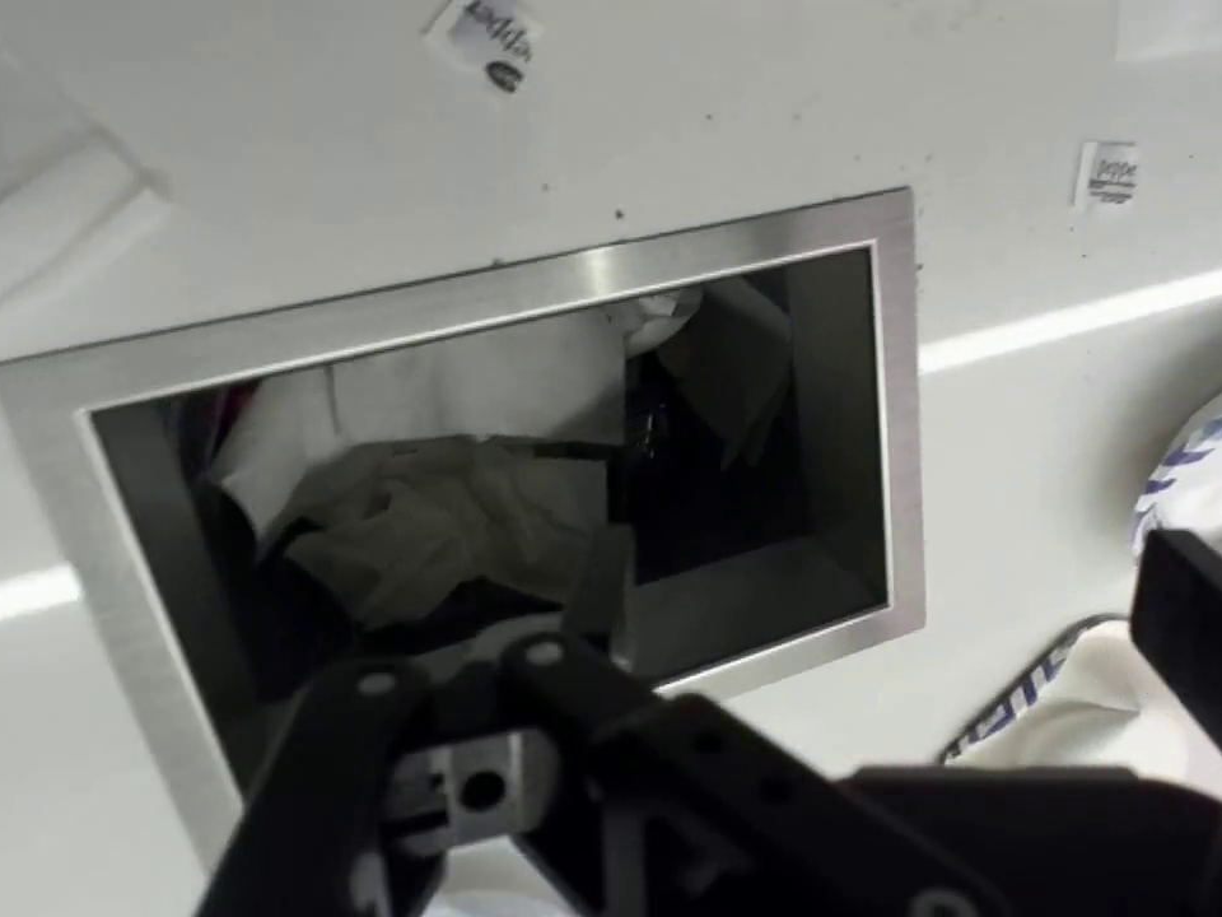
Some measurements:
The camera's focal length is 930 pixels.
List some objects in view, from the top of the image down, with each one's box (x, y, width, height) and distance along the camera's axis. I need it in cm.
white paper sheet: [656, 278, 137, 189], 62.3 cm
white paper sheet: [210, 308, 415, 228], 50.6 cm
crumpled white napkin: [285, 438, 322, 190], 52.3 cm

